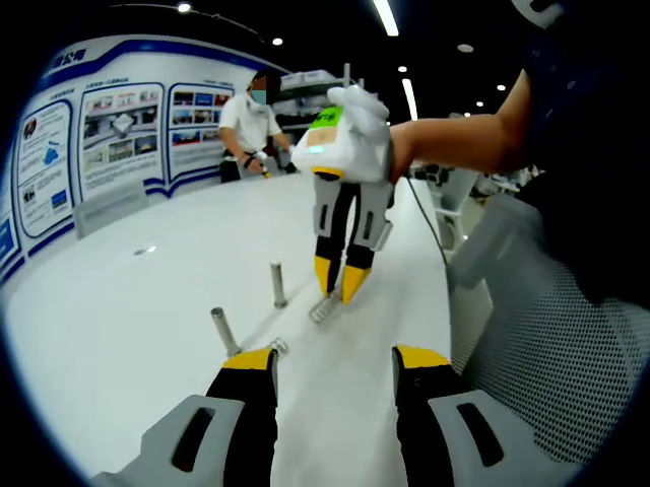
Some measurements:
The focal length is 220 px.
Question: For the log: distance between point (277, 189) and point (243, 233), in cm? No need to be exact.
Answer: 54 centimetres

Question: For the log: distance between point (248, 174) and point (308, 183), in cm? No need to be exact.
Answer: 57 centimetres

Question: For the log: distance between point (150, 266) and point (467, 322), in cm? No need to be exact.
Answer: 53 centimetres

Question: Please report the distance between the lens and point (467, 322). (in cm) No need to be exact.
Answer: 23 centimetres

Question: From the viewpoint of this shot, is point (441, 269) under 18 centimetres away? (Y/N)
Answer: N

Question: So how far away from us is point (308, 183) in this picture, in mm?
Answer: 1081 millimetres

